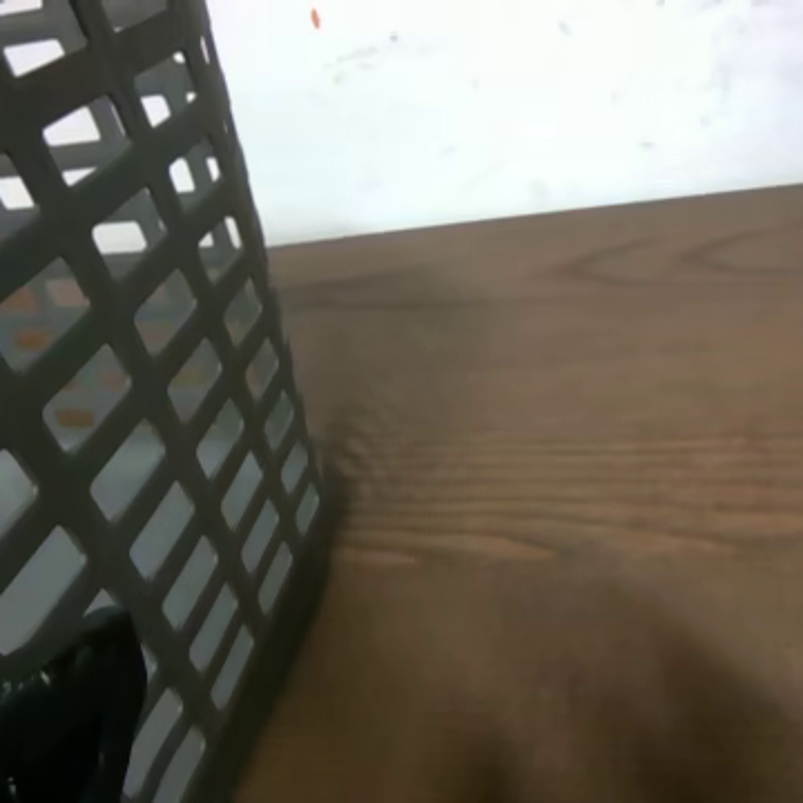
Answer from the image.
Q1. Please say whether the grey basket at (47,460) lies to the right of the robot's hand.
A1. No

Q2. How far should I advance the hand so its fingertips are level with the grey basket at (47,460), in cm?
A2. About 6.0 centimetres.

